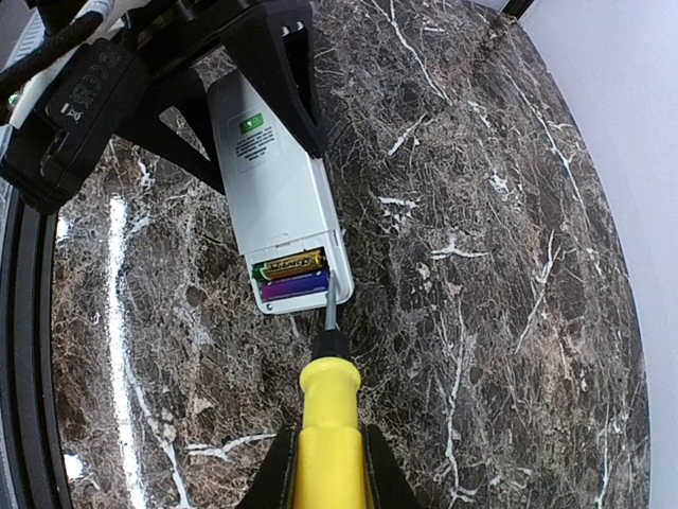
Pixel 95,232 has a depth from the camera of 26.5 cm.
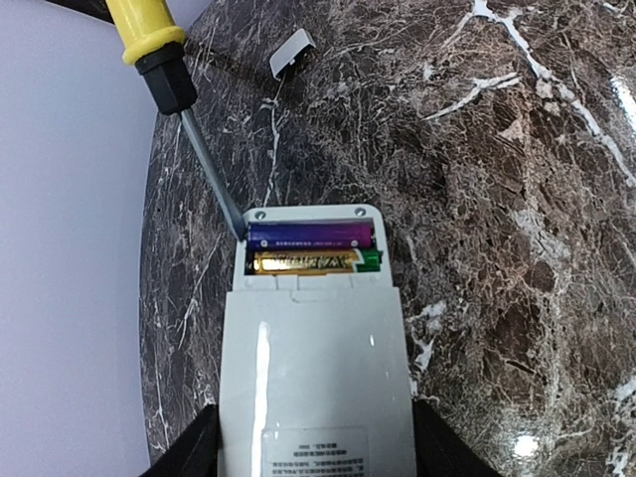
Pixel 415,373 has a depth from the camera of 19.3 cm.
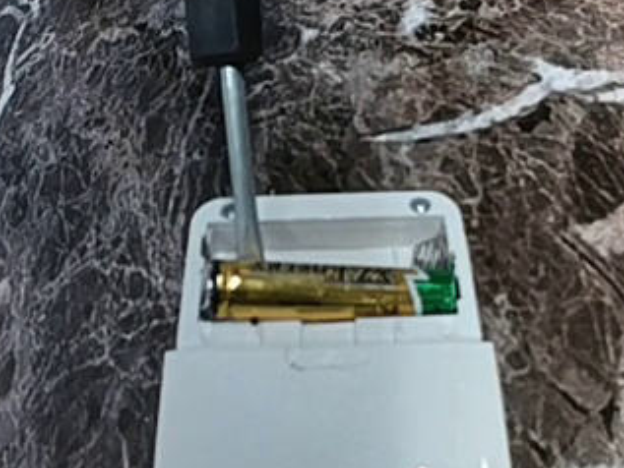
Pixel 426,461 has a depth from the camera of 9.4 cm.
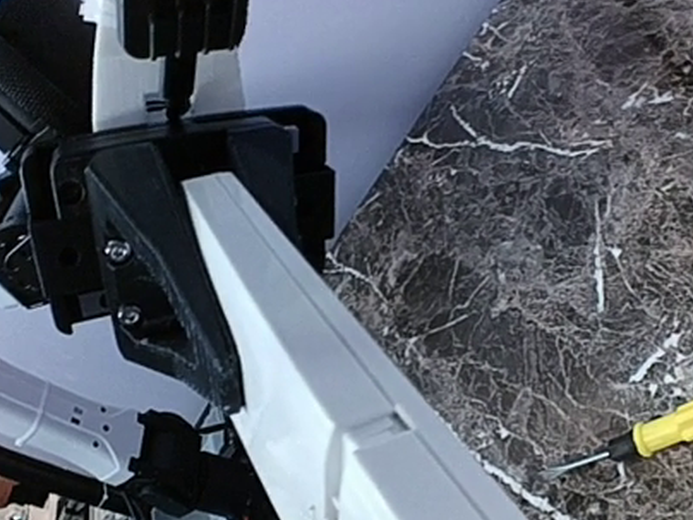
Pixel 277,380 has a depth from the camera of 9.5 cm.
